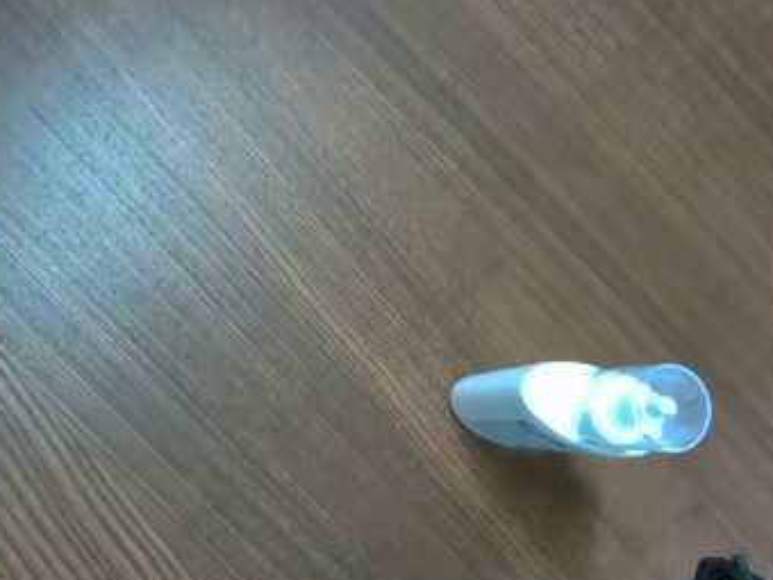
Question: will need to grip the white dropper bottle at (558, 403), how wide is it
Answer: Roughly 3 cm.

